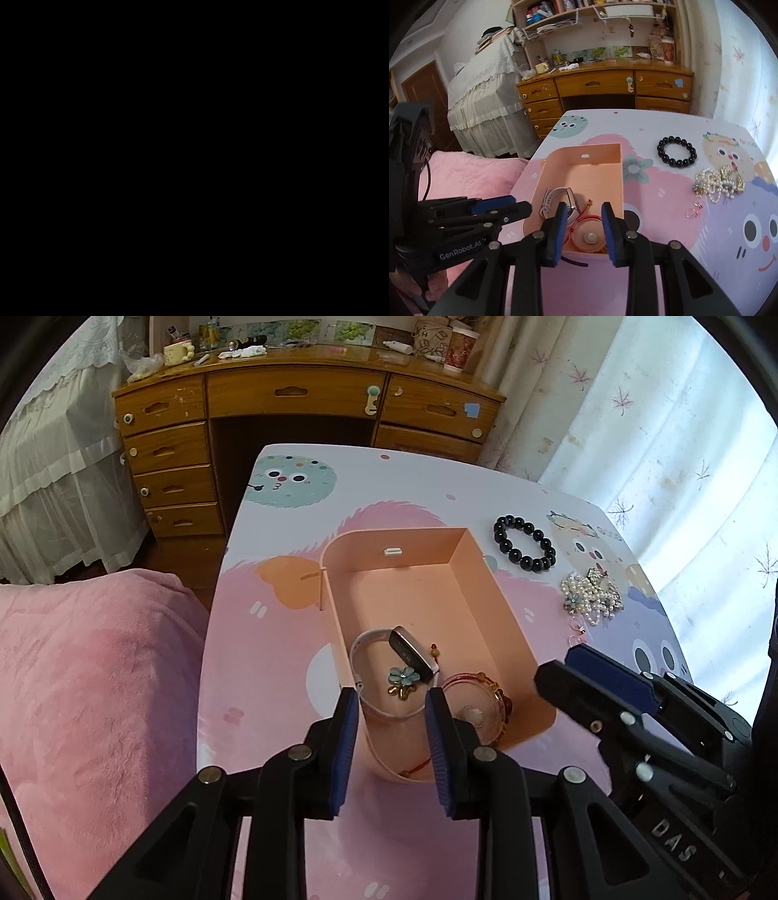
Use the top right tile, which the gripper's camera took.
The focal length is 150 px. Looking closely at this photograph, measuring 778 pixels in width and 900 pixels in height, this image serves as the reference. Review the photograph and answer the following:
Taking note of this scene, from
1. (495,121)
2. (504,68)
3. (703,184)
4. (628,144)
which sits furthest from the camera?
(495,121)

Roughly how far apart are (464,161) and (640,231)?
96.8 cm

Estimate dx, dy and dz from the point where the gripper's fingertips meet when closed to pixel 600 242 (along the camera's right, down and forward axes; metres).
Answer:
(0.020, 0.066, 0.057)

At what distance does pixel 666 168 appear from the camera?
248 mm

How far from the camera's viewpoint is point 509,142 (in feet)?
4.269

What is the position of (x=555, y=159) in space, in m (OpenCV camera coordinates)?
(-0.053, -0.014, 0.274)

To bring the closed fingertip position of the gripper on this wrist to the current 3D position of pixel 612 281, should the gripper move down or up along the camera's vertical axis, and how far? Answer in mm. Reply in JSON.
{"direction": "down", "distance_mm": 109}

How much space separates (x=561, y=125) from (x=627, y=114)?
0.198 m

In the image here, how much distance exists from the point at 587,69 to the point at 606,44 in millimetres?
570

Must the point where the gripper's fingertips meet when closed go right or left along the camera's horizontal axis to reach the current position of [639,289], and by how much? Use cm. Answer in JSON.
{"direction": "right", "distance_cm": 2.0}

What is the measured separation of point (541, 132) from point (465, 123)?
102.5 centimetres

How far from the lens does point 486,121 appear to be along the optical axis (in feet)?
3.854

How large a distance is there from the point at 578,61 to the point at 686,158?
3.804 ft

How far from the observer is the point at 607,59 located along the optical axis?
2.924 ft

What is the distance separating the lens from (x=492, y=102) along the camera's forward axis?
0.983m

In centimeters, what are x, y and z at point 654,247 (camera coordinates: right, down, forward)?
(3.7, 4.3, 6.5)

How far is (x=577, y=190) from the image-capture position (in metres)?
0.256

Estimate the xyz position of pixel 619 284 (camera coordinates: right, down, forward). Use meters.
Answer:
(0.045, 0.149, 0.142)

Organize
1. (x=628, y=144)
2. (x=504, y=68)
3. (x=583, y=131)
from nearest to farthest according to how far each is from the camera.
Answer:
1. (x=628, y=144)
2. (x=583, y=131)
3. (x=504, y=68)

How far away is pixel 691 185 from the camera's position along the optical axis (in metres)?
0.212

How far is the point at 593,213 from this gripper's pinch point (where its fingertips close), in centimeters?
9.8

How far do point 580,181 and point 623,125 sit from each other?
197 millimetres

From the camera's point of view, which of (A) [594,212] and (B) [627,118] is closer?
(A) [594,212]

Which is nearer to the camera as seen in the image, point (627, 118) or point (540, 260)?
point (540, 260)

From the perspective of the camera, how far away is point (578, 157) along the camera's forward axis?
28.2 centimetres

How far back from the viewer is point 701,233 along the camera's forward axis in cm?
15.3

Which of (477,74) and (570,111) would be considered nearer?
(570,111)
